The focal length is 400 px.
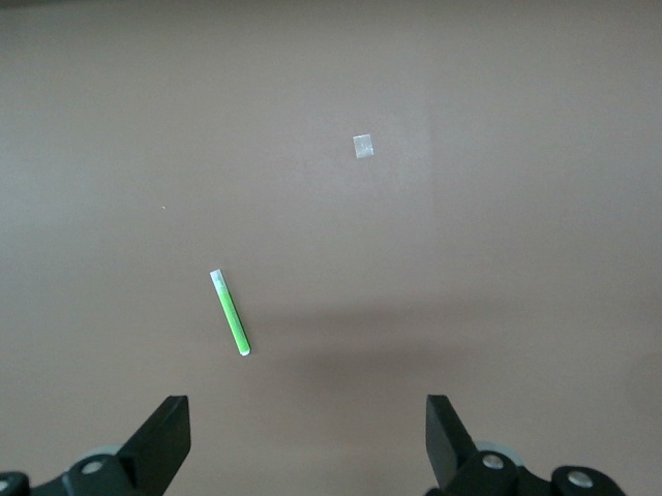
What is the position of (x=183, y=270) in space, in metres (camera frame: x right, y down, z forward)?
(-0.220, 0.026, 0.585)

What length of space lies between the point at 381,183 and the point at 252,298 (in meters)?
0.245

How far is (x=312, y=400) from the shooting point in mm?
587

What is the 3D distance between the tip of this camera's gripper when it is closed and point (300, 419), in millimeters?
467

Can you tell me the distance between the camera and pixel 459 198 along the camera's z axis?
54.2cm

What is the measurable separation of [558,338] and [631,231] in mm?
171

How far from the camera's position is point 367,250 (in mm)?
560

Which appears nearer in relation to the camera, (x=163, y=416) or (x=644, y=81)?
(x=163, y=416)

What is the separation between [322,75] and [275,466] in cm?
57.1

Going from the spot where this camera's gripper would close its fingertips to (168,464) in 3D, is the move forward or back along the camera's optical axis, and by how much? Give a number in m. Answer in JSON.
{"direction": "back", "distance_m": 0.032}

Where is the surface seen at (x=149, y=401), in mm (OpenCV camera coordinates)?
(-283, 228, 609)

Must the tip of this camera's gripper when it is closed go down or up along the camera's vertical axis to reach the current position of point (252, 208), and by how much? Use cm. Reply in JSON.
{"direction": "up", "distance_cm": 12.5}

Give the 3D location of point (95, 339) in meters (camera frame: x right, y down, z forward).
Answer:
(-0.365, 0.133, 0.608)

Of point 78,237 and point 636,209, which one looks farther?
point 78,237

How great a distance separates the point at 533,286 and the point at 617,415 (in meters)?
0.217

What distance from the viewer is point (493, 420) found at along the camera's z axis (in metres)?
0.566

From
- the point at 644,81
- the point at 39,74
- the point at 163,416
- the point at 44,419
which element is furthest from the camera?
the point at 44,419

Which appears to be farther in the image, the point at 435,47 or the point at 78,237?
the point at 78,237

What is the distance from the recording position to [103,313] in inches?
23.73

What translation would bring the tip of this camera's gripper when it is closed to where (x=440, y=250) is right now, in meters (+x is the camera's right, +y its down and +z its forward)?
(0.156, -0.065, 0.387)

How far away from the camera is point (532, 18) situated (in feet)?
1.682

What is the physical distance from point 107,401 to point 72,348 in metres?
0.097

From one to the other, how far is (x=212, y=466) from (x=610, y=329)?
610mm

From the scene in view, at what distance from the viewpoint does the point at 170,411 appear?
136mm

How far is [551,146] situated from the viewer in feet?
1.724

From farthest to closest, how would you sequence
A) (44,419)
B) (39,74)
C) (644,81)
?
(44,419) > (39,74) > (644,81)

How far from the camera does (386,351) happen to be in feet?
1.872
